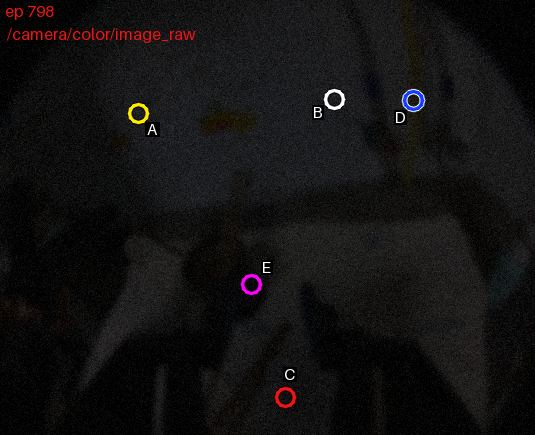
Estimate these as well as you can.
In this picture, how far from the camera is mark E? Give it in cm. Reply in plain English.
Roughly 30.6cm from the viewpoint.
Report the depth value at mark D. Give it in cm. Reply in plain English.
21.0cm from the camera.
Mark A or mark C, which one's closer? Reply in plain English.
Mark C, by the look of it.
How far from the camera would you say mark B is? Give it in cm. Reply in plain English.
About 25.7cm.
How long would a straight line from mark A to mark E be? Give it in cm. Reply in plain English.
37.8cm or so.
